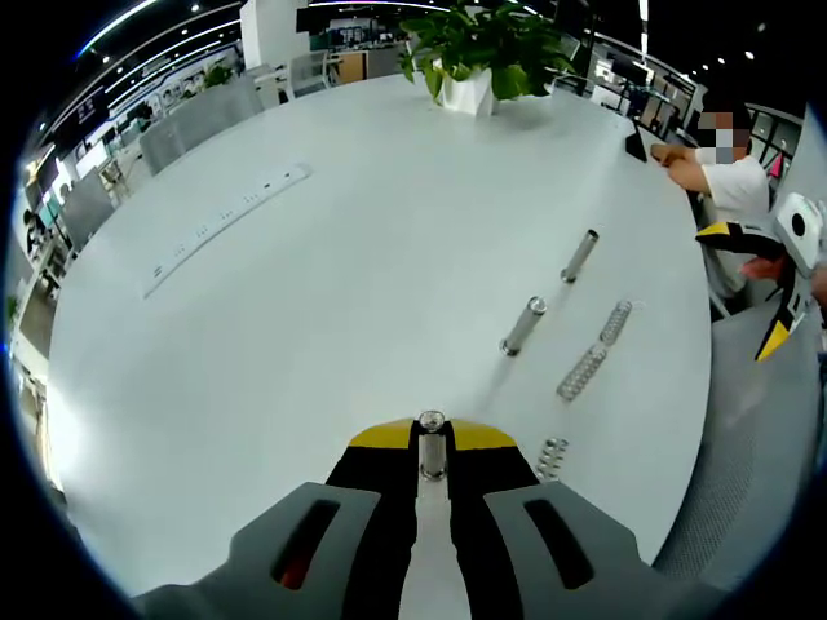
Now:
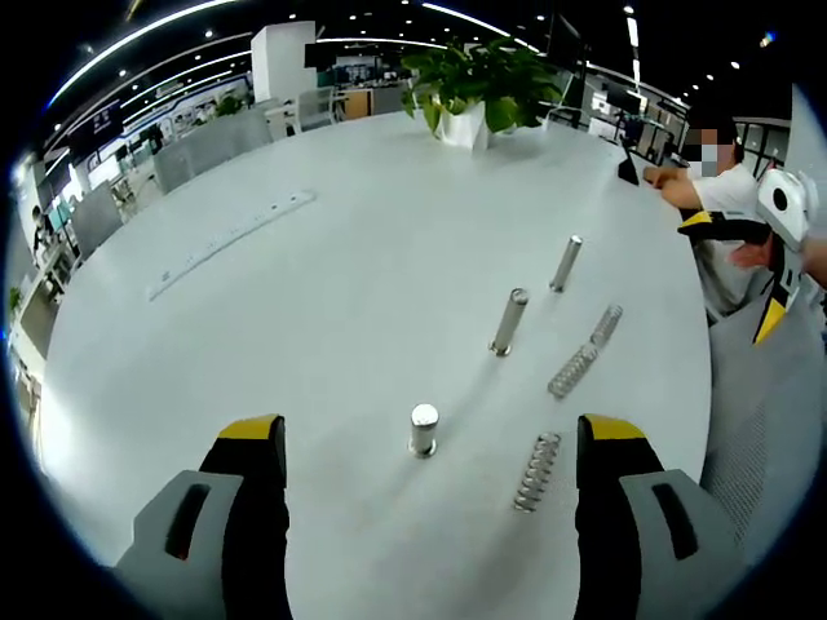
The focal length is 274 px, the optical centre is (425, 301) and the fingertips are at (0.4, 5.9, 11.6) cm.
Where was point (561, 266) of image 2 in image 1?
[574, 258]
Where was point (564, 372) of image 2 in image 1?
[573, 374]
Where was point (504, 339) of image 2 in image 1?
[517, 341]
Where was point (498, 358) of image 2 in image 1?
[508, 358]
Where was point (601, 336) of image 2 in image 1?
[610, 334]
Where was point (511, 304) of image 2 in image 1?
[527, 312]
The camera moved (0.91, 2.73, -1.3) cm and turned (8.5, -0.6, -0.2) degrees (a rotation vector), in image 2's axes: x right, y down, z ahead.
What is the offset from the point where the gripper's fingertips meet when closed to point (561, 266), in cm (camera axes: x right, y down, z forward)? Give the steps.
Match in image 1: (574, 258)
Lens distortion: large, but it has little effect on this depth
With the camera's turn undone = (574, 258) rotated by (-8.5, 0.6, 0.2) degrees = (576, 299)
Shift in y = 299 - 266 = 33 px
Pixels from centre = 299 - 301 = -2 px
Depth = (focal length * move down - pixels from centre * move ahead) / shift = (274 * 2.73 - (-2) * (-1.3)) / 33 = (748.02 - 2.6) / 33 = 745.42 / 33 = 22.6 cm
Right of the camera ~ 12.3 cm
Down from the camera ~ -3.1 cm
Offset = (right, down, depth) - fingertips = (12.3, -3.1, 22.6) - (0.4, 5.9, 11.6) = (11.9, -9.0, 11.0) cm
Between the fingers? no
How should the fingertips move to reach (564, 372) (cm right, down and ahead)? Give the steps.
Match in image 1: (573, 374)
Lens distortion: large, but it has little effect on this depth
With the camera's turn undone = (573, 374) rotated by (-8.5, 0.6, 0.2) degrees = (584, 421)
Shift in y = 421 - 372 = 49 px
Pixels from centre = 421 - 301 = 120 px
Depth = (focal length * move down - pixels from centre * move ahead) / shift = (274 * 2.73 - 120 * (-1.3)) / 49 = (748.02 - (-156)) / 49 = 904.02 / 49 = 18.4 cm
Right of the camera ~ 10.5 cm
Down from the camera ~ 5.4 cm
Offset = (right, down, depth) - fingertips = (10.5, 5.4, 18.4) - (0.4, 5.9, 11.6) = (10.1, -0.5, 6.8) cm
Between the fingers? no
